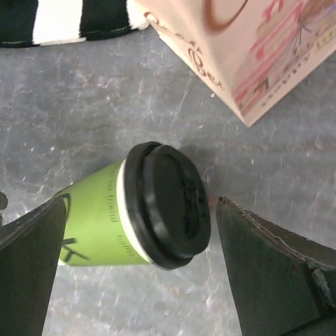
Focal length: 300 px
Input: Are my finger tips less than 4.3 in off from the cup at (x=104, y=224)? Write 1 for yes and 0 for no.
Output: 1
